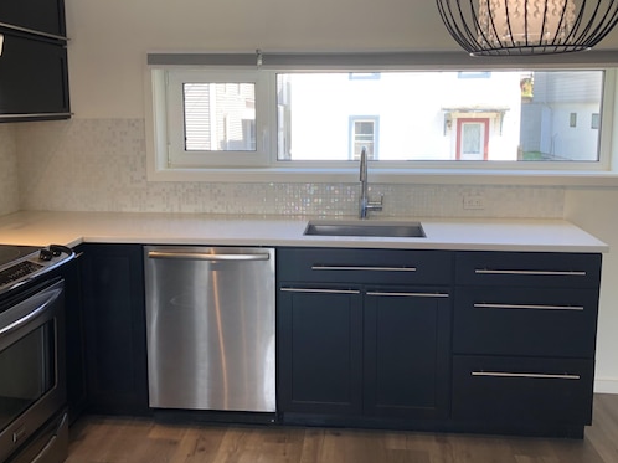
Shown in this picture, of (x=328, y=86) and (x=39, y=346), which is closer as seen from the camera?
(x=39, y=346)

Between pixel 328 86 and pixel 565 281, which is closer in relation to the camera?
pixel 565 281

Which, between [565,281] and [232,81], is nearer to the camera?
[565,281]

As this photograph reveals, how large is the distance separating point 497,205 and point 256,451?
1708mm

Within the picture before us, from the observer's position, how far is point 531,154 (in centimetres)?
349

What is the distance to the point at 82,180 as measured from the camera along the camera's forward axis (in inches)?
139

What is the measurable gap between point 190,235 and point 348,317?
2.62ft

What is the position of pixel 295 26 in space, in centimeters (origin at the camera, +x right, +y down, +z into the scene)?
(-7, -104, 328)

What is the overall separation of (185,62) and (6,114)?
3.01 ft

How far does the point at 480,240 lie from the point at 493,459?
94 cm

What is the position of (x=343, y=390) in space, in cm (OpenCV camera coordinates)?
(16, 72, 299)

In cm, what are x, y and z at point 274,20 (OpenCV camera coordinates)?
(-17, -108, 329)

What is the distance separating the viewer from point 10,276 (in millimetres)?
2305

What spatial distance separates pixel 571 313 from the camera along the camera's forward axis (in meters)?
2.84

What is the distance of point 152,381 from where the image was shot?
3.06 metres

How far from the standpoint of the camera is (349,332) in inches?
116

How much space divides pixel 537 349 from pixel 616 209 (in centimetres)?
95

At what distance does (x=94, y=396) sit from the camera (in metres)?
3.11

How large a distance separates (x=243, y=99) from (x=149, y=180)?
2.20ft

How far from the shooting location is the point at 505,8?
1.35 m

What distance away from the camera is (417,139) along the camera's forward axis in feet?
11.5
